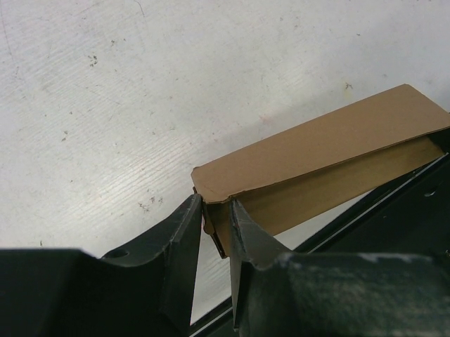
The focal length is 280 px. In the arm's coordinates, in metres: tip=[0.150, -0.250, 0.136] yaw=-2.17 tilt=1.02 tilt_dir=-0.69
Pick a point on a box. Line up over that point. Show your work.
Box: at (305, 170)
Where the gripper would land: (212, 203)
Error right in the image ≈ 0.056 m
Error up in the image ≈ 0.020 m
Image right, in the arm's axes = (cos(yaw), sin(yaw)) = (cos(-2.17), sin(-2.17)) = (-0.564, -0.826)
Image up, in the arm's axes = (-sin(yaw), cos(yaw)) = (0.826, -0.564)
Move = error right · image right + error up · image up = 0.056 · (-0.564, -0.826) + 0.020 · (0.826, -0.564) = (-0.015, -0.058) m
New position = tip + move = (0.150, -0.250) + (-0.015, -0.058) = (0.135, -0.308) m
Distance to move = √((-0.015)² + (-0.058)²) = 0.060 m
Lined up already (within 0.02 m)? 0.060 ≥ 0.02, so no
